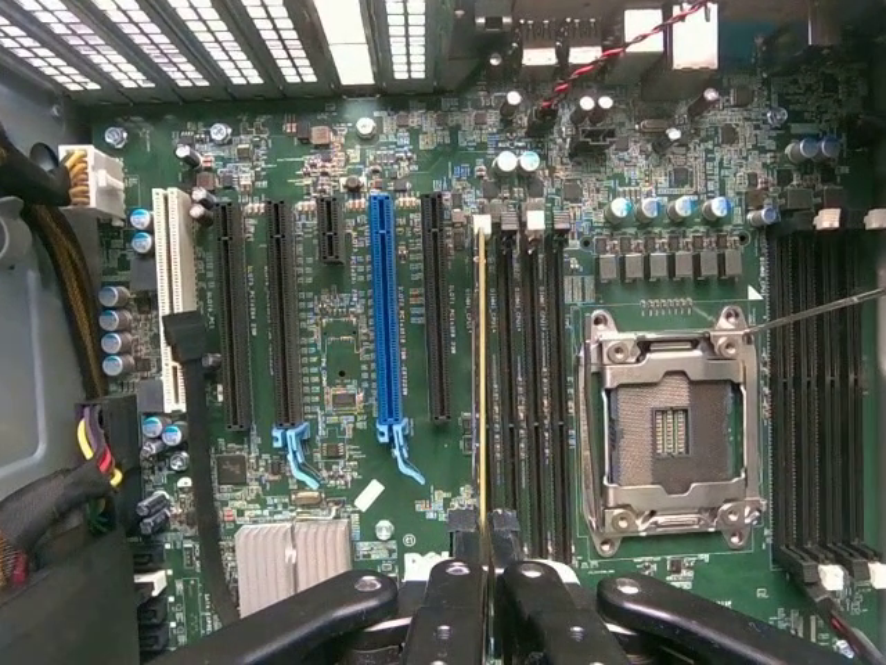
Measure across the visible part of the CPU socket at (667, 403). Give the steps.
Real span ≈ 8.4 cm
Edge pixels: (664, 333), (675, 533)
Span in the image = √((675 - 664)² + (533 - 333)²) = 200 px
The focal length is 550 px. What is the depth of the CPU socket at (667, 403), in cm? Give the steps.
Depth = focal length × real span / span in the image = 550 × 8.4 / 200 = 23.1 cm
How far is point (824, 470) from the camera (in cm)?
22.9
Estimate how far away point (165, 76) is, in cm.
19.8
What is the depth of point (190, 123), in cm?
22.0
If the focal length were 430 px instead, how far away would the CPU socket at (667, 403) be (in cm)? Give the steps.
Depth = focal length × real span / span in the image = 430 × 8.4 / 200 = 18.1 cm
